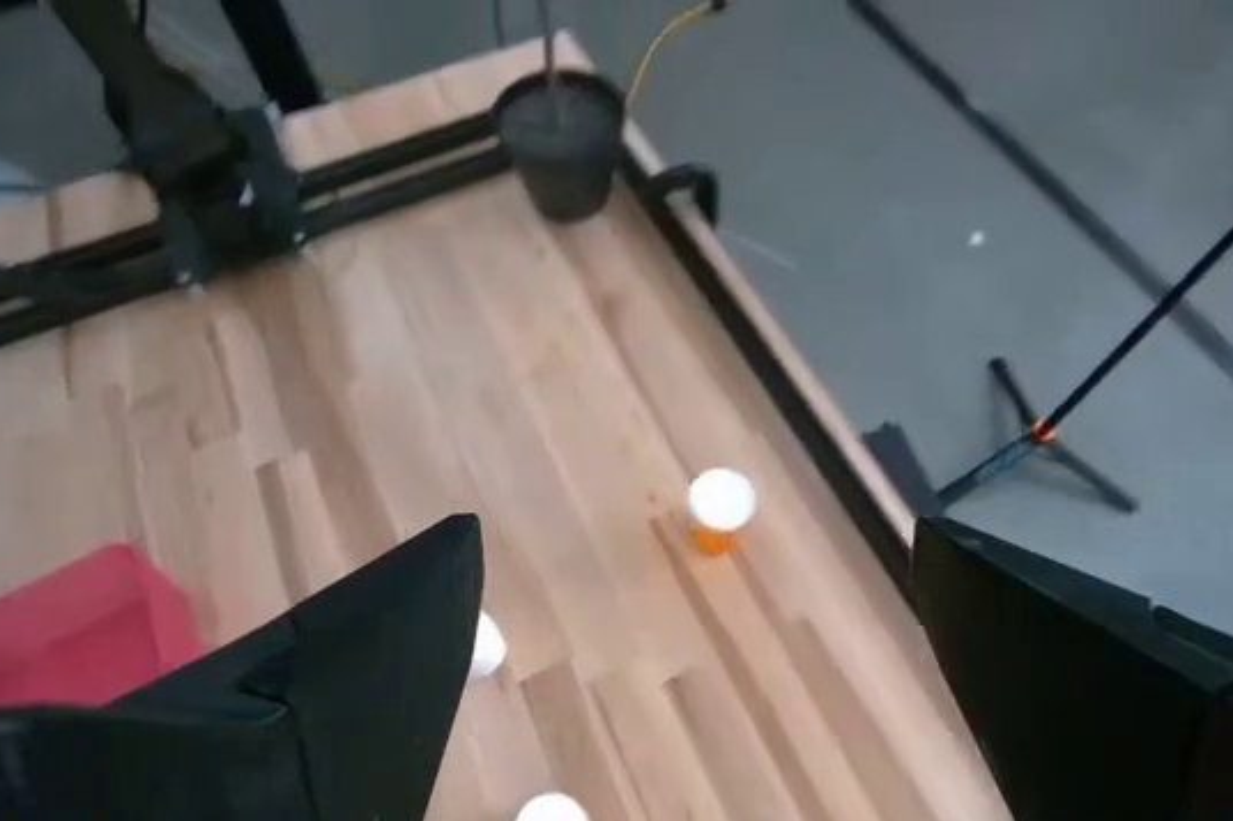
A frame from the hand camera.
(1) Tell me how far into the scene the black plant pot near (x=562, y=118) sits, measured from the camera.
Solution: 67.4 centimeters
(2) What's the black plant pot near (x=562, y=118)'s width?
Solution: 10.9 centimeters
